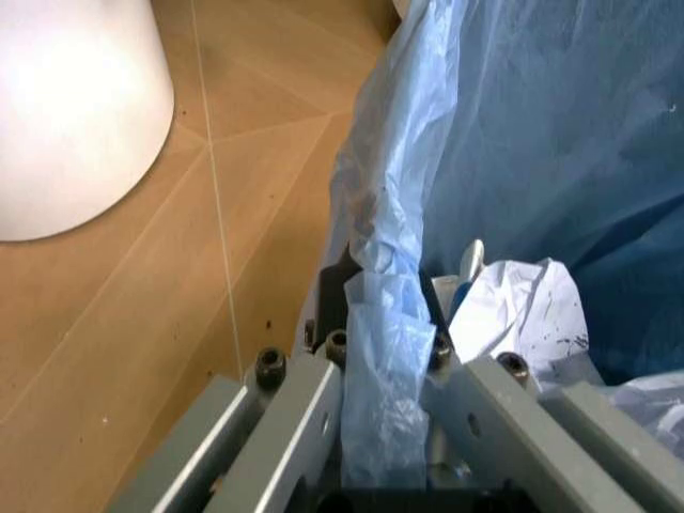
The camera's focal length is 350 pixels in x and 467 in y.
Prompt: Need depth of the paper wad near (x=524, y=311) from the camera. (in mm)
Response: 182 millimeters.

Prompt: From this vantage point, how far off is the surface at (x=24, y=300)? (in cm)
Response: 43.1 centimeters.

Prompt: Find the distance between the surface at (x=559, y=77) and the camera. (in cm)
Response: 16.4 centimeters.

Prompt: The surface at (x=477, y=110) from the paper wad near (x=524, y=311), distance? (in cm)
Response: 8.2 centimeters.

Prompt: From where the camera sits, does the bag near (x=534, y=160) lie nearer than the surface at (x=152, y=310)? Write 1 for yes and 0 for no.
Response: 1

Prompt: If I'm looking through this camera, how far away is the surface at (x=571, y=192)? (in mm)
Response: 190 millimeters.

